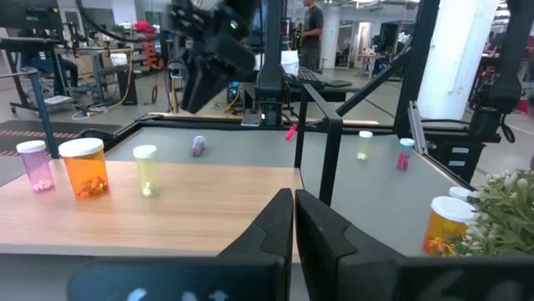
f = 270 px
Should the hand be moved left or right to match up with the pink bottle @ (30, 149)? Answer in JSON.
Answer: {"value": "left"}
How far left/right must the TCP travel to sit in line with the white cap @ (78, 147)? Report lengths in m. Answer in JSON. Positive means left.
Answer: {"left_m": 0.257}
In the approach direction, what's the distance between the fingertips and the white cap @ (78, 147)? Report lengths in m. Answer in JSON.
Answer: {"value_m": 0.229}
